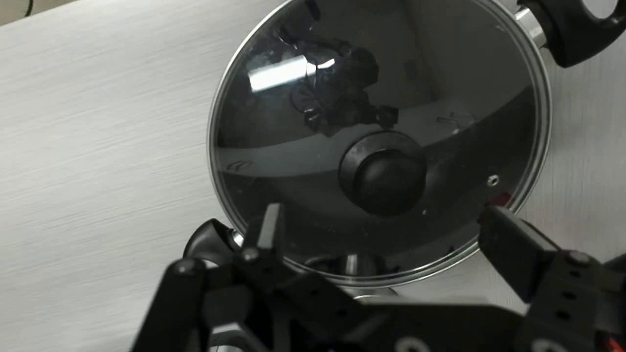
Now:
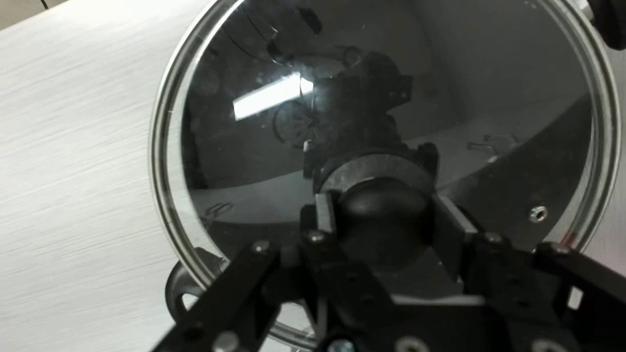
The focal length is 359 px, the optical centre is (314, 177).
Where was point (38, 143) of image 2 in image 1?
[57, 122]
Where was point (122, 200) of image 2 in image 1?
[133, 178]
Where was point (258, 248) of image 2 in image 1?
on the gripper
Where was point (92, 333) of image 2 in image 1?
[91, 305]
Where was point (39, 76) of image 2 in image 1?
[64, 59]
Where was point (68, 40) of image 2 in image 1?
[96, 28]
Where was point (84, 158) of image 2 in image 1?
[100, 137]
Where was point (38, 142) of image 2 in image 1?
[57, 121]
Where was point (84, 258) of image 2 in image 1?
[91, 232]
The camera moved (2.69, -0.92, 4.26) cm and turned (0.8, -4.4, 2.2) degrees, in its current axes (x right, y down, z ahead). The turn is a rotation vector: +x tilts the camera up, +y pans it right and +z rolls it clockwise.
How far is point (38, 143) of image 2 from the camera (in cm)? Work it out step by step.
Match in image 1: (57, 122)
Lens distortion: small
Without the rotation = (57, 122) rotated by (-0.8, 4.4, -2.2) degrees = (95, 139)
Parallax in x = 95 - 38 = 57 px
Pixels from centre = 95 - 314 = -219 px
Depth = (focal length × move right - pixels from centre × move ahead) / parallax = (359 × 2.69 - (-219) × 4.26) / 57 = (965.71 - (-932.94)) / 57 = 1898.65 / 57 = 33.3 cm
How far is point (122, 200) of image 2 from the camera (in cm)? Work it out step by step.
Match in image 1: (133, 178)
Lens distortion: small
Without the rotation = (133, 178) rotated by (-0.8, 4.4, -2.2) degrees = (167, 189)
Parallax in x = 167 - 122 = 45 px
Pixels from centre = 167 - 314 = -147 px
Depth = (focal length × move right - pixels from centre × move ahead) / parallax = (359 × 2.69 - (-147) × 4.26) / 45 = (965.71 - (-626.22)) / 45 = 1591.93 / 45 = 35.4 cm
